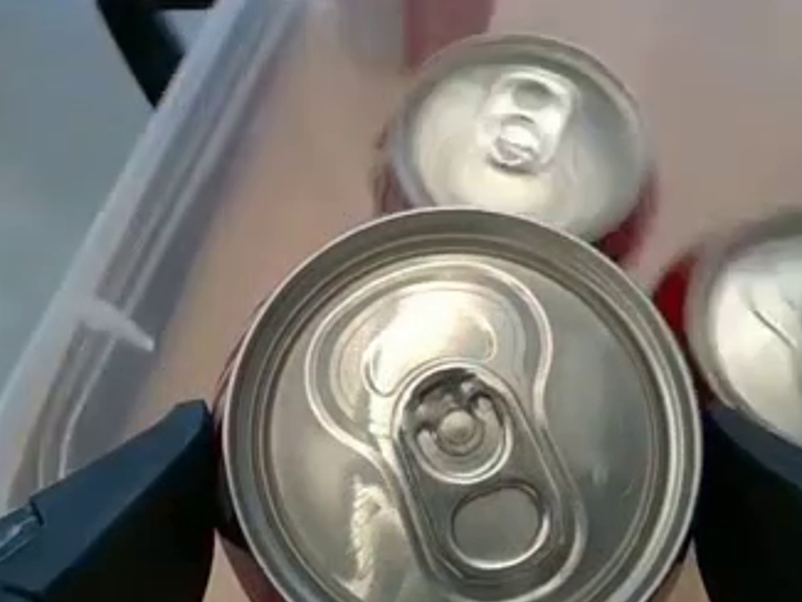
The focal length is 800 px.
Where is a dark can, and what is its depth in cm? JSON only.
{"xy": [460, 415], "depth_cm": 9.6}
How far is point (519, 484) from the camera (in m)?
0.093
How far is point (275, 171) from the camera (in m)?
0.327
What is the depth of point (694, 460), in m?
0.094
